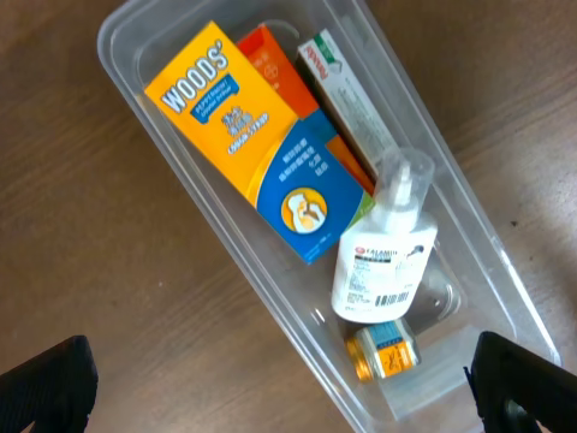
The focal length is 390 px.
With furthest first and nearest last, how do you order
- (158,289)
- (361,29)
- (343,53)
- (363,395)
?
(158,289) > (363,395) > (343,53) > (361,29)

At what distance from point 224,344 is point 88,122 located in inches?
8.32

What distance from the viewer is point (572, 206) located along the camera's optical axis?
32.6 cm

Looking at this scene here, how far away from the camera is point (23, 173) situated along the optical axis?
30.6 cm

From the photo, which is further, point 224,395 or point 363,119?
point 224,395

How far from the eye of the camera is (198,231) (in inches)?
12.52

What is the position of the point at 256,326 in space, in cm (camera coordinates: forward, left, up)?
(33.2, 2.7, -9.4)

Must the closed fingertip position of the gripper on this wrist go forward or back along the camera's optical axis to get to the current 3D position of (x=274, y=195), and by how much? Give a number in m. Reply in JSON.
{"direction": "forward", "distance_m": 0.137}

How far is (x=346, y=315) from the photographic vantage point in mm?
302

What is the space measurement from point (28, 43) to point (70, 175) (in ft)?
0.334

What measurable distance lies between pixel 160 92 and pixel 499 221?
28.1 cm

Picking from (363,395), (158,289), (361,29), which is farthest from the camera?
(158,289)

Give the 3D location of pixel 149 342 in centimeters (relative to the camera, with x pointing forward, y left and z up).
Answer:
(33.0, 11.8, -10.7)

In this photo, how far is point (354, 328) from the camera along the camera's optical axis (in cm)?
33.4

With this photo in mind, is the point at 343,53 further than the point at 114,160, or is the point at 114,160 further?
the point at 114,160

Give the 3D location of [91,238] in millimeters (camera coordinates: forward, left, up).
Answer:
(316, 160, -18)

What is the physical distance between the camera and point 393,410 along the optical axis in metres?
0.284

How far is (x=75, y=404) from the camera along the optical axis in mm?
87

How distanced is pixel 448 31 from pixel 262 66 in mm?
155

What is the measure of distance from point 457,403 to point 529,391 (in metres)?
0.324

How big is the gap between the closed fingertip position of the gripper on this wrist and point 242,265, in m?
0.130

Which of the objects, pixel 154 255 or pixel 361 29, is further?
pixel 154 255

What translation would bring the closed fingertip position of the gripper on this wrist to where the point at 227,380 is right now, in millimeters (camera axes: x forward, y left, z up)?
(243, 52, -109)

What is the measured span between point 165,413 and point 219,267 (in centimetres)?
14.2

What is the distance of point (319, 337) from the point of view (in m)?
0.333

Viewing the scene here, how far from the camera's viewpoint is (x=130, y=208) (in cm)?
31.3

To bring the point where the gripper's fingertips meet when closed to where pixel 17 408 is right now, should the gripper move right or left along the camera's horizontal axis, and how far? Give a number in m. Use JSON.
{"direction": "left", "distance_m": 0.047}
